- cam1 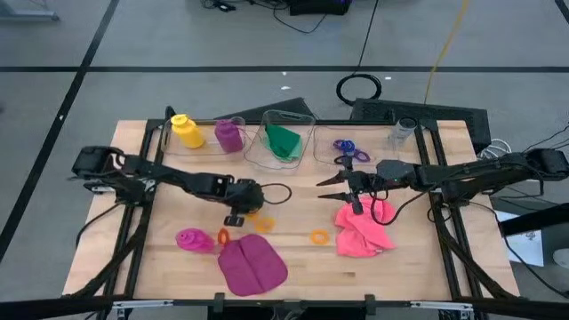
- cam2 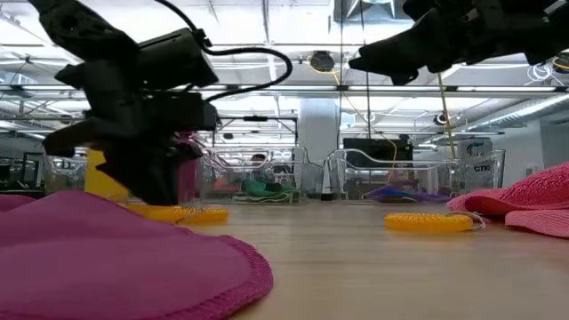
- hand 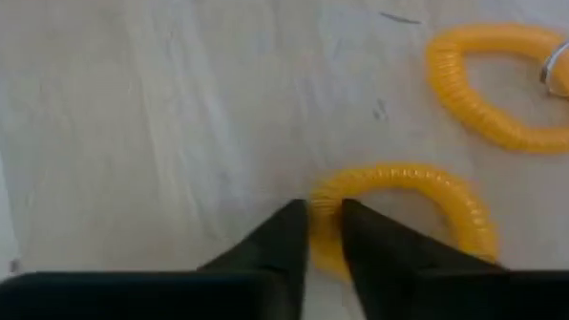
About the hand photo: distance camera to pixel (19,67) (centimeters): 10.3
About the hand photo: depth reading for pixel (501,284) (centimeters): 3.3
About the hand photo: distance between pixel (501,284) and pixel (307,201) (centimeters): 6.5
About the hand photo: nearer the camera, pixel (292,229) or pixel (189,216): pixel (292,229)
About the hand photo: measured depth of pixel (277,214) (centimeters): 9.0
